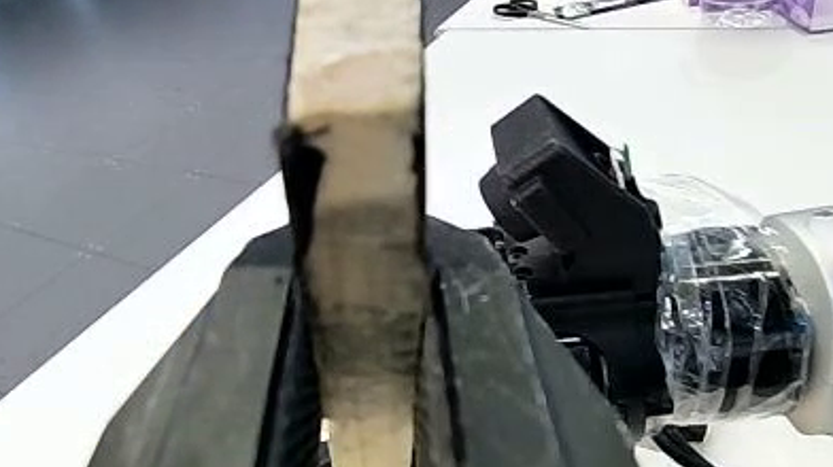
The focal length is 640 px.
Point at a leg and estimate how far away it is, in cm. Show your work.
Pixel: (353, 147)
Edge pixels: (306, 249), (423, 247)
Size in the image = √((423 - 306)² + (249 - 247)²) = 117 px
Actual size ≈ 1.2 cm
Distance from the camera = focal length × actual size / size in the image = 640 × 1.2 / 117 = 6.6 cm
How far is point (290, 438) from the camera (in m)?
0.062
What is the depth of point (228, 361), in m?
0.065
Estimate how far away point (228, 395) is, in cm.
6.1
